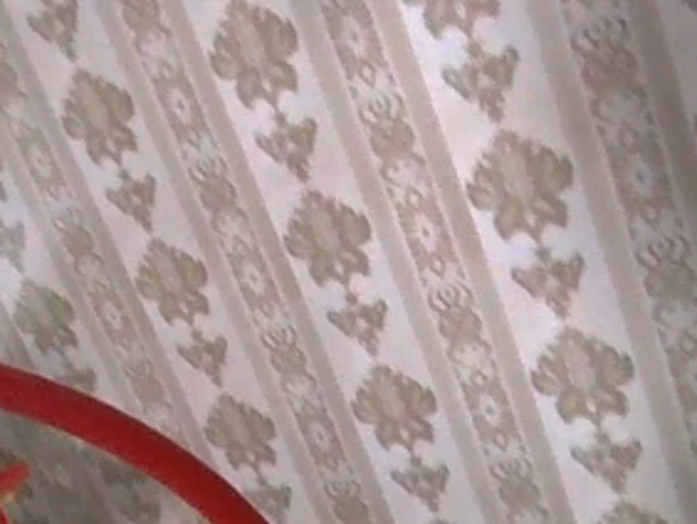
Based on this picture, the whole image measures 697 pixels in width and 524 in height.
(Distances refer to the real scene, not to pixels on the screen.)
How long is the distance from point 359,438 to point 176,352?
16.3 cm

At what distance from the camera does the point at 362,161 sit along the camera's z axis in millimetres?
646

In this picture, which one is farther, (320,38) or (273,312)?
(273,312)

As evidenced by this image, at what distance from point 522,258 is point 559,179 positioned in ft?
0.19

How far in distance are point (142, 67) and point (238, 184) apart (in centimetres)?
10.5

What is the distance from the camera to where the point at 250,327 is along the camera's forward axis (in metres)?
0.73

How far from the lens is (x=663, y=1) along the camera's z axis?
54.4 cm

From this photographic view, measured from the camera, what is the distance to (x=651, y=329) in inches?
24.07

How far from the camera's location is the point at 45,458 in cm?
87.3

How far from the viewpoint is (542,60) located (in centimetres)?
57.9

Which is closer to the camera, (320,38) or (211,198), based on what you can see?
(320,38)

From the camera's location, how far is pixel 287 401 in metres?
0.74

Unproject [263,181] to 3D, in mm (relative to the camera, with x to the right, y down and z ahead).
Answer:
(-60, -55, 679)

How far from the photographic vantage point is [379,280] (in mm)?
674

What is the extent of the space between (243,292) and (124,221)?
10.9cm

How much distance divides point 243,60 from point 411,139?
4.95 inches

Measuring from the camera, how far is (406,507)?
0.73 metres

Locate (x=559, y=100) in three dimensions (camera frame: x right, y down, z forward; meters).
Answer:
(0.124, -0.094, 0.584)

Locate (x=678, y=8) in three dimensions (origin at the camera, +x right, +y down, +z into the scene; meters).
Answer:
(0.179, -0.137, 0.542)

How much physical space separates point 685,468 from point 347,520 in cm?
26.6
